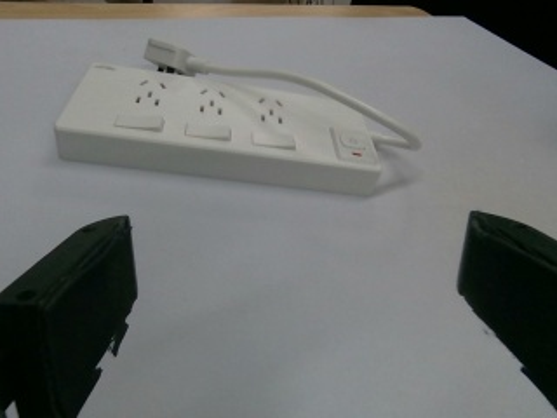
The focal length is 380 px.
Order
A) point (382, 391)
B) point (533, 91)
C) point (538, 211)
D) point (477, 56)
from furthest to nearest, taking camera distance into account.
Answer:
point (477, 56) → point (533, 91) → point (538, 211) → point (382, 391)

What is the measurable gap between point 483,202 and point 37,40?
0.407 meters

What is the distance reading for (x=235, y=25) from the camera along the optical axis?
0.443 meters

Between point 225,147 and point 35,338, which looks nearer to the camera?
point 35,338

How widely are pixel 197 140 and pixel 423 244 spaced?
16.5 centimetres

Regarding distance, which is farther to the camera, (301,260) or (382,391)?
(301,260)

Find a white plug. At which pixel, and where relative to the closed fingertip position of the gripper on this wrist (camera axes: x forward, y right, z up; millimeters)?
(167,54), offset (174, -89, 127)

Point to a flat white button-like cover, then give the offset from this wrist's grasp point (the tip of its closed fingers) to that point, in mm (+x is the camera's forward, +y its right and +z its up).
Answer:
(206,131), offset (132, -51, 58)

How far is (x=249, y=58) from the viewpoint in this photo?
39.1cm

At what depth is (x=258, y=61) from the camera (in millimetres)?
389

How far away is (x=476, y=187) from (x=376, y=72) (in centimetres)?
18.5

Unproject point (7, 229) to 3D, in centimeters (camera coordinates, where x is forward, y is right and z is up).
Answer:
(19.4, -14.5, -1.1)

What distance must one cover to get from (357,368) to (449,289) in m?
0.086

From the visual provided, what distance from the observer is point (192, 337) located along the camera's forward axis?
0.177m

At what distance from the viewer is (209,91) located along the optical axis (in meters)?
0.283

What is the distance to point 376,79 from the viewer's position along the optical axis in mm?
420

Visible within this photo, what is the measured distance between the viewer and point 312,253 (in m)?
0.230

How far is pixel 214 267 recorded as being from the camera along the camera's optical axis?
20.7 cm

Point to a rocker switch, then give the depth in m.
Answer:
(352,147), 0.269 m

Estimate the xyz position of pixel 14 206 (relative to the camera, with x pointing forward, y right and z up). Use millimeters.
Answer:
(204, -149, 1)
